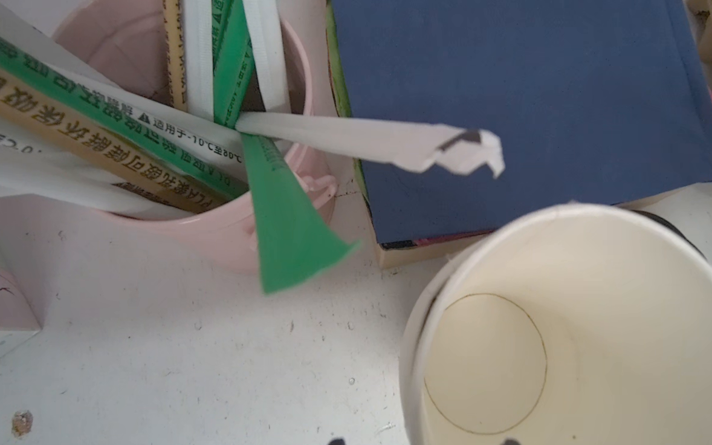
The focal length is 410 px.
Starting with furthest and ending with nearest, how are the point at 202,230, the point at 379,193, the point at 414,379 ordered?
1. the point at 379,193
2. the point at 202,230
3. the point at 414,379

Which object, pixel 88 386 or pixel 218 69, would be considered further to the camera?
pixel 88 386

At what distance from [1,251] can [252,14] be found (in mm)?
218

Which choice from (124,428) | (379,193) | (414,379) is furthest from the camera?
(124,428)

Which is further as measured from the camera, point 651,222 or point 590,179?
point 590,179

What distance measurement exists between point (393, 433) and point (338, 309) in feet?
0.239

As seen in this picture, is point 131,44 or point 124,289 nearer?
point 131,44

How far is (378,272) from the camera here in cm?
25.4

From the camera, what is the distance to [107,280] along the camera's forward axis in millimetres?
255

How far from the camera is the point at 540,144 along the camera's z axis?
0.705 feet

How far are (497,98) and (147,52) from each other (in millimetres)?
171

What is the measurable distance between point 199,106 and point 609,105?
21.7cm

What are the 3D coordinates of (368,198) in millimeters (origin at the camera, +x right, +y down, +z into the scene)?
(8, -11, 202)

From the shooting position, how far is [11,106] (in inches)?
4.58

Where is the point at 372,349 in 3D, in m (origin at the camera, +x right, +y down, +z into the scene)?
(0.012, 0.072, 0.244)

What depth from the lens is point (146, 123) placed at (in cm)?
15.7

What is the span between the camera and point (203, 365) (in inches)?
9.58

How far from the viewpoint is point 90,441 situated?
0.774 ft

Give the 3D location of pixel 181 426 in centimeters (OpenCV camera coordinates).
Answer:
(-9.4, 10.5, 23.6)

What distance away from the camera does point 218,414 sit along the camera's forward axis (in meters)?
0.238

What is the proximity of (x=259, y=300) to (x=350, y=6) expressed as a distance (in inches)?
6.67

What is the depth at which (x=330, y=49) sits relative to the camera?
0.766 feet

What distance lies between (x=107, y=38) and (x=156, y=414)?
0.588 feet
